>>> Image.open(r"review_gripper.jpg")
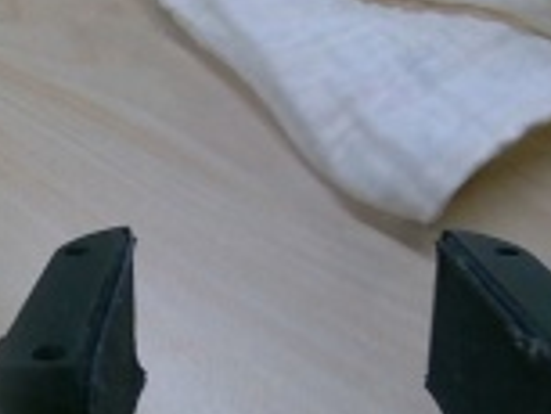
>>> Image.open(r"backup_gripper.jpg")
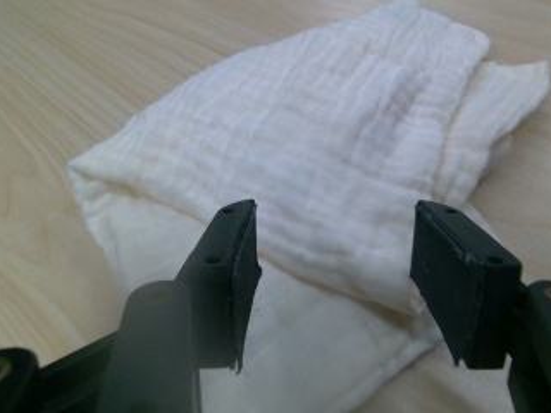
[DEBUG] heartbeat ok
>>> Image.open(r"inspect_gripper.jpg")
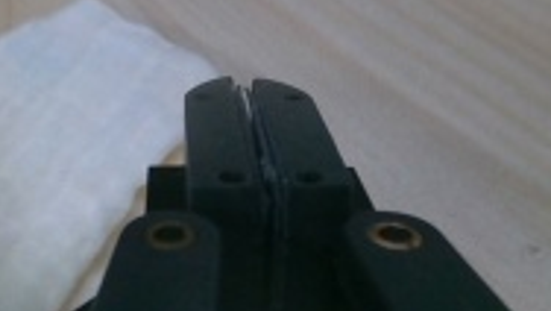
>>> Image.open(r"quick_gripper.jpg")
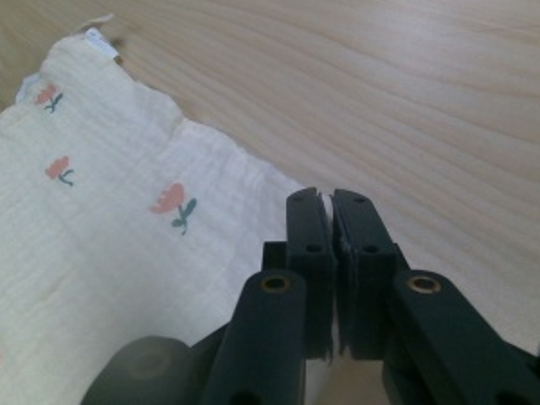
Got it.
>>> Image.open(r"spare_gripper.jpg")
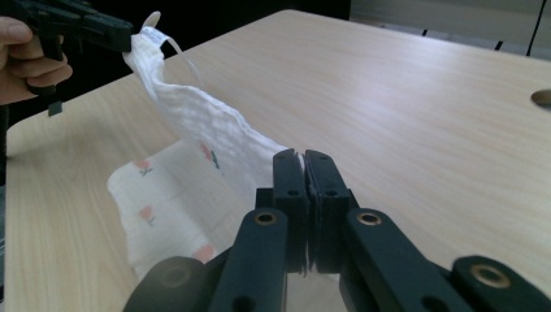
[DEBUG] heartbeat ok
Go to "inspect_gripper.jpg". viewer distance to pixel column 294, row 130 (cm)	9
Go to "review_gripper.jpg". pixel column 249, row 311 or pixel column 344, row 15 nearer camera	pixel column 249, row 311
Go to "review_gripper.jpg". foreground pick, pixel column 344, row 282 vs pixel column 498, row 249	pixel column 498, row 249
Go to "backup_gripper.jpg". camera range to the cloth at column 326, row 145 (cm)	13
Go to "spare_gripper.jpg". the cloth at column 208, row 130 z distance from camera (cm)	17
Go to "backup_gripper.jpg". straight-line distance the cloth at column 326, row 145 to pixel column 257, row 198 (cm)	3
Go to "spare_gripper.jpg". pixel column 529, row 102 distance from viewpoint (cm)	30
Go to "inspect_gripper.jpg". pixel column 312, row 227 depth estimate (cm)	8
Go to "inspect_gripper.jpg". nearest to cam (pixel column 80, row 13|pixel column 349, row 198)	pixel column 349, row 198
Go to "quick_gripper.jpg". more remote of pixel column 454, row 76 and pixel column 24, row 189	pixel column 24, row 189
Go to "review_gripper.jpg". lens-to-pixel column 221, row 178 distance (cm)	20
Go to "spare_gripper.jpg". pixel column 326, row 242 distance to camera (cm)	8
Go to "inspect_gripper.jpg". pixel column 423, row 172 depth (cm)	14
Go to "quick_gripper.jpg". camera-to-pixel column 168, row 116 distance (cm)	21
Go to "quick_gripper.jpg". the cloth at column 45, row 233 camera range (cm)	19
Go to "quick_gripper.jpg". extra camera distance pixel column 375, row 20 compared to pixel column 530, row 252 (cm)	8
